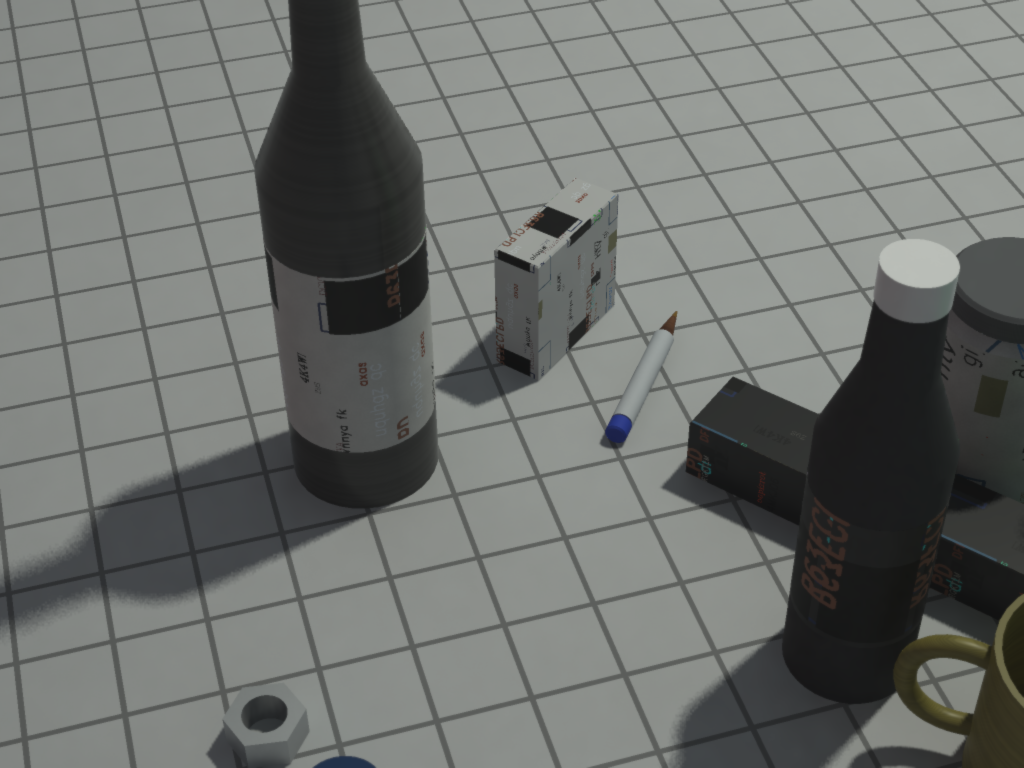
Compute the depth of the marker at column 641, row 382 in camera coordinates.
933 millimetres.
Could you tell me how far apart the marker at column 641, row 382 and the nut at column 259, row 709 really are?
280 millimetres.
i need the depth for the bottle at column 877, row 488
696 millimetres.
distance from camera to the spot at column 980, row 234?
1045 millimetres.
